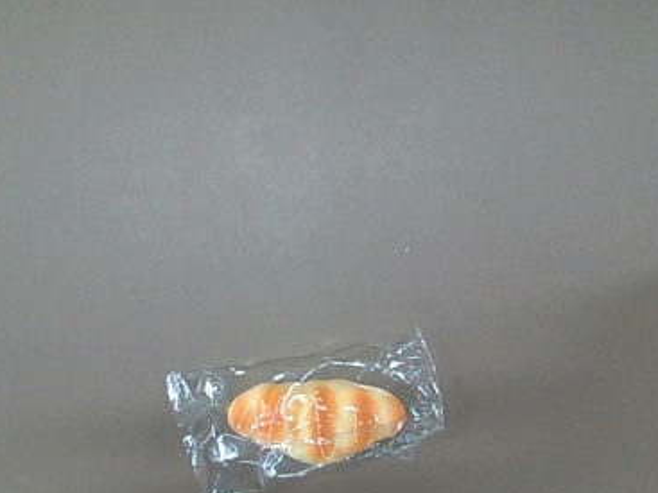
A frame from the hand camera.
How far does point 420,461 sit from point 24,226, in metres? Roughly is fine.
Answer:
About 0.36 m.
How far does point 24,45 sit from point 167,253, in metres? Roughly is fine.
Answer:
About 0.19 m.
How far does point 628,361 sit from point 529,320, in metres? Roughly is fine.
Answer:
About 0.08 m.
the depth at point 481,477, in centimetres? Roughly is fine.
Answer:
About 54 cm.
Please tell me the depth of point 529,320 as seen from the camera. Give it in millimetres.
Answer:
About 540 mm.
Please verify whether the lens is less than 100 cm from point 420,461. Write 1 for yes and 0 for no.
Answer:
1
